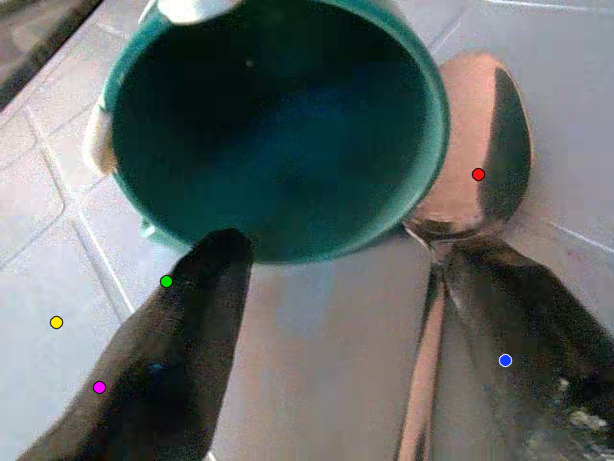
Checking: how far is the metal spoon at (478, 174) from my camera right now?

Somewhere near 11.0 cm.

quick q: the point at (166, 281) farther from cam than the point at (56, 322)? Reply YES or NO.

NO

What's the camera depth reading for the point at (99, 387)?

5.6 cm, roughly.

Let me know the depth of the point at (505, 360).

Roughly 7.3 cm.

